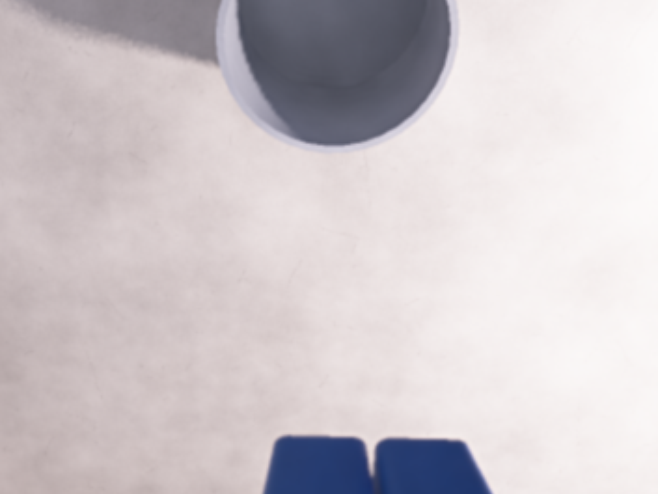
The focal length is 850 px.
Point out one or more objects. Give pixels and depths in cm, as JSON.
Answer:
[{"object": "mug", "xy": [336, 17], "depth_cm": 38.4}]

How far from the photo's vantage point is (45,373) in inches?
18.93

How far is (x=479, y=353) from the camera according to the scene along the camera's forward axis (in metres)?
0.477

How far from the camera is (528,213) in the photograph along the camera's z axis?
17.19 inches

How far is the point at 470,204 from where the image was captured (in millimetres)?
434

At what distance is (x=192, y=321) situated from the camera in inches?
18.30

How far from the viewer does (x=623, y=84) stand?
406mm

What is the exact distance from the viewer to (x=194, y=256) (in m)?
0.445
